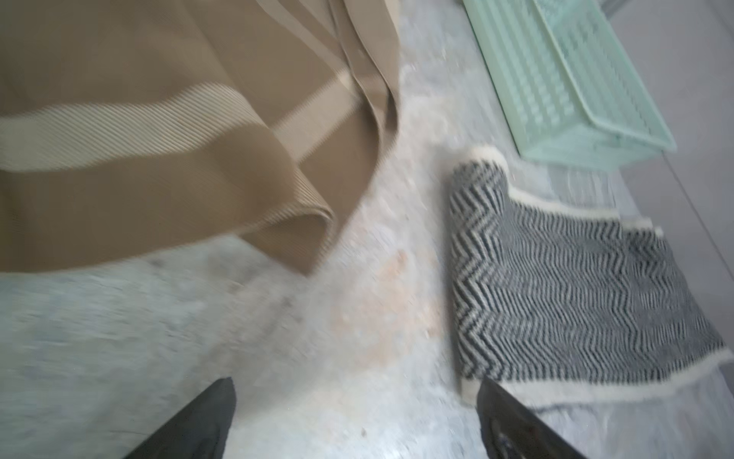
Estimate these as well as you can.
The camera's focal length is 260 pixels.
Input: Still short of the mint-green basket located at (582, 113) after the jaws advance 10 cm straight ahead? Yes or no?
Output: Yes.
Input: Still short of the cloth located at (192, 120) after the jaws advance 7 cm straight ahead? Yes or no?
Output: Yes.
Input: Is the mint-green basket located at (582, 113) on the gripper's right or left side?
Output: Right.
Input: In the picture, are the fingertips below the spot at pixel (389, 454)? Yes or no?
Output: No.
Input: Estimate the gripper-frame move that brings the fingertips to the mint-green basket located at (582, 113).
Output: Right: 24.7 cm; up: 7.2 cm; forward: 24.9 cm.
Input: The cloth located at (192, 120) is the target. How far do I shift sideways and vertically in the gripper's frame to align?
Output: Left: 10.6 cm; up: 7.5 cm.
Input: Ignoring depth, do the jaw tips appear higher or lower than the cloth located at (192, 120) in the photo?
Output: Lower.
